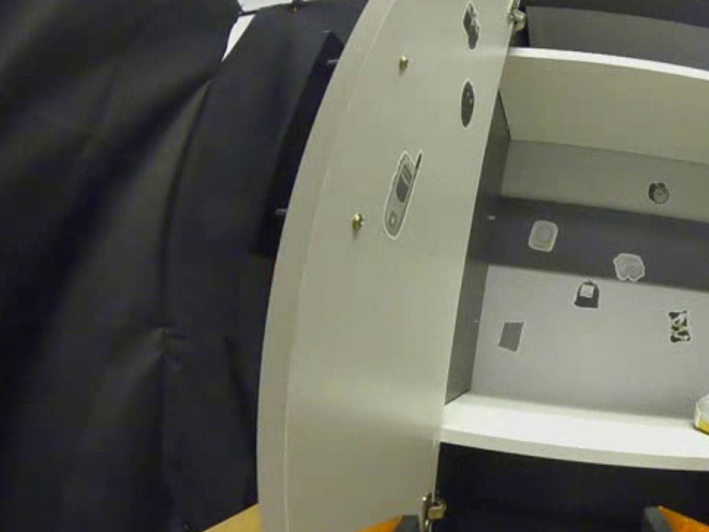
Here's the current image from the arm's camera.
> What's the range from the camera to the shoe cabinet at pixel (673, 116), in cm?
47.6 centimetres
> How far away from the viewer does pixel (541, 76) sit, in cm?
50.4 centimetres
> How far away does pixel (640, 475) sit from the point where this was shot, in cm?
49.2 centimetres
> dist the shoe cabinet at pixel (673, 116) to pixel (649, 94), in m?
0.060 metres
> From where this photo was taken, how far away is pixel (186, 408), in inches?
36.6 inches
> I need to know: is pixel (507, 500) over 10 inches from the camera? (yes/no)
Yes
